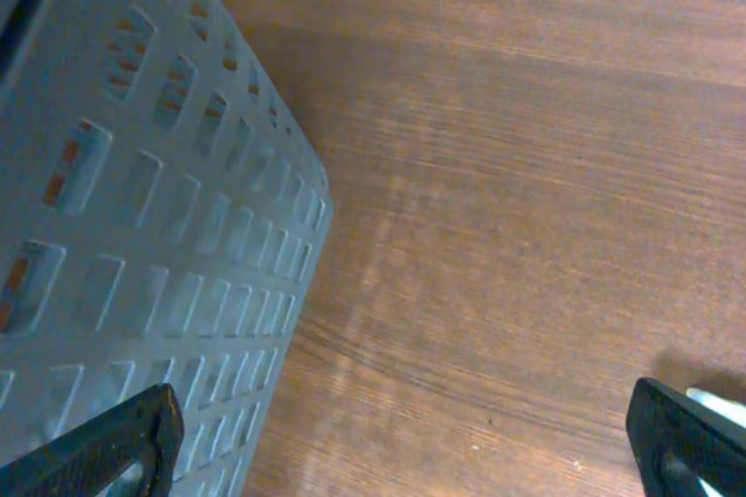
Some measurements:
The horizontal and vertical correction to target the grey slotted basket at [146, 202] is 9.0 cm to the left and 1.6 cm up.
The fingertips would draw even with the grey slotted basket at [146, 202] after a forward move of 7.7 cm.
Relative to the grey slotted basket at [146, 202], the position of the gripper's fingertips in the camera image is lower.
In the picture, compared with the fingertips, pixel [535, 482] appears lower.
